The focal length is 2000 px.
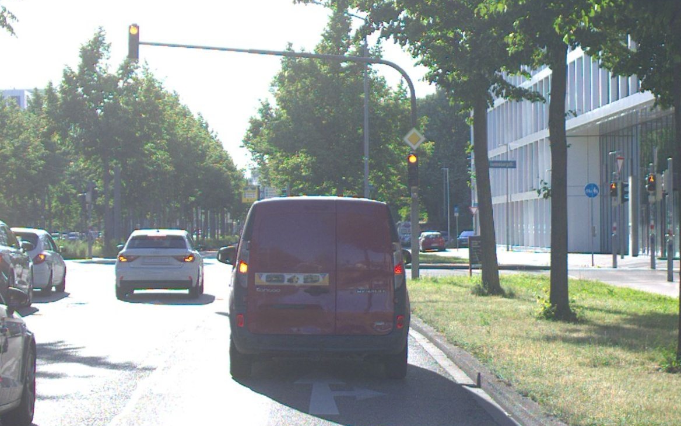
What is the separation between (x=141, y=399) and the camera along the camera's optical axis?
53.2ft

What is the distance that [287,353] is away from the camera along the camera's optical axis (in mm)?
19437

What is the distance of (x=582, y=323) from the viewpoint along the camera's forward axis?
2551cm

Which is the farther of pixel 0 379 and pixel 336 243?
pixel 336 243

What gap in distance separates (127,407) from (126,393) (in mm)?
1331

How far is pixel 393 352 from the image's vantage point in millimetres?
19312

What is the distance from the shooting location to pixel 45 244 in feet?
137

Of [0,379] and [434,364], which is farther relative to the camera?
[434,364]

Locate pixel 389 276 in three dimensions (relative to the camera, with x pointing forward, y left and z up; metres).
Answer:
(18.81, -0.46, -0.60)

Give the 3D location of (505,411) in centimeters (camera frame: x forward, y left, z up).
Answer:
(1591, -132, -158)

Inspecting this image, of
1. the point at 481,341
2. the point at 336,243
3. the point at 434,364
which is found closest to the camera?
the point at 336,243

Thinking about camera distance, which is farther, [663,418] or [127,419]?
[127,419]

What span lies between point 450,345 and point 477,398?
6.45 metres

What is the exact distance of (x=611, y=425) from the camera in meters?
13.1

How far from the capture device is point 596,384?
16.2 meters

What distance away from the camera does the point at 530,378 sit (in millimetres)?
17018

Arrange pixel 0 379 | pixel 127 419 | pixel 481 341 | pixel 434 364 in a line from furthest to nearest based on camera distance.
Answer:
pixel 481 341
pixel 434 364
pixel 127 419
pixel 0 379

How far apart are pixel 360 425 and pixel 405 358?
15.7 feet

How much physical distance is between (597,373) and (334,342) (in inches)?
106

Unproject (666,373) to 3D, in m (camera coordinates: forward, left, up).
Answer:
(17.61, -2.89, -1.41)

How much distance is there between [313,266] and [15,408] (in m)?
5.37

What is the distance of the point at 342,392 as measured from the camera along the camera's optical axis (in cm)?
1714

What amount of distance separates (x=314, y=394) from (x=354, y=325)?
6.53 ft
